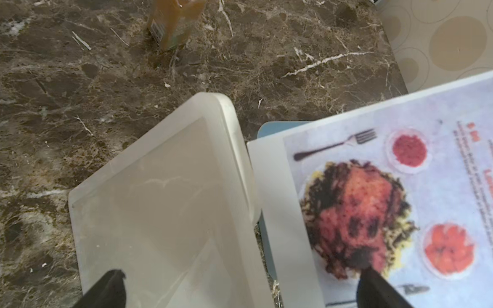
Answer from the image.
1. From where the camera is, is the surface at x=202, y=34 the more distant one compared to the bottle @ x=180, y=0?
Yes
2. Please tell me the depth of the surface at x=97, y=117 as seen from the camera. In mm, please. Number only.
297
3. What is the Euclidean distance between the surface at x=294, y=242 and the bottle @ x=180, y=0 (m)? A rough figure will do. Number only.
0.26
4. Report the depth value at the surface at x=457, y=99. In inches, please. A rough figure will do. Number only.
4
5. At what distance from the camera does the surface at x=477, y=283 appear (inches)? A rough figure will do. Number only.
4
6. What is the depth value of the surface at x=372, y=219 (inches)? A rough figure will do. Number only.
4
